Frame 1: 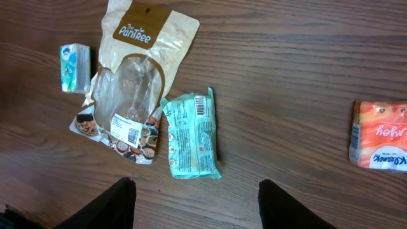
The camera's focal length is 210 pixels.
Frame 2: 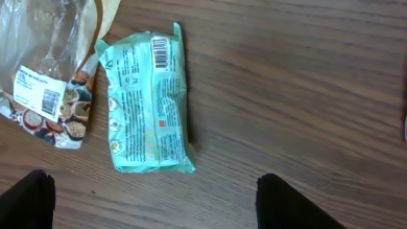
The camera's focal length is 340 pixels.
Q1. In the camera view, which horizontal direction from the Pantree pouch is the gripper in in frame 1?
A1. right

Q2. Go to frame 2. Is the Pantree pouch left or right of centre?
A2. left

